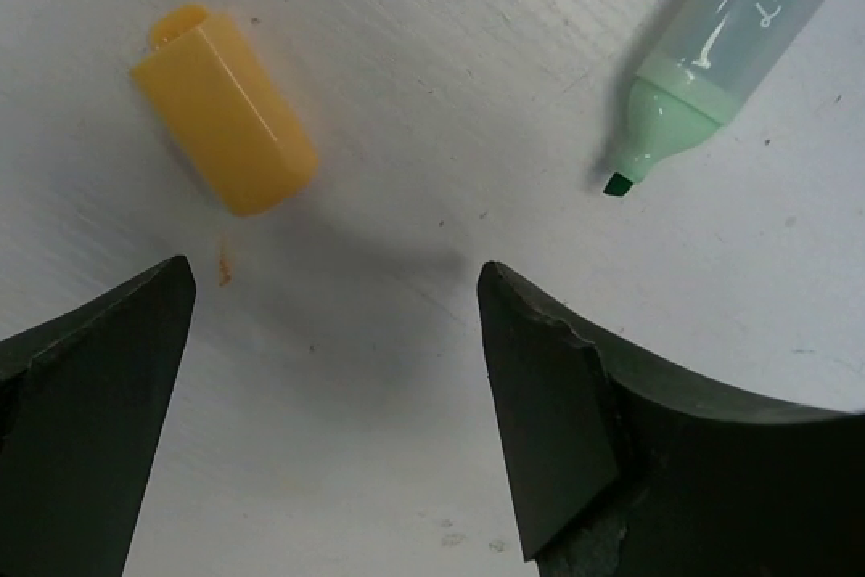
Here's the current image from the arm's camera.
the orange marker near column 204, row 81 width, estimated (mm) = 24
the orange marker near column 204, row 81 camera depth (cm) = 12.6
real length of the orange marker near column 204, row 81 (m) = 0.046
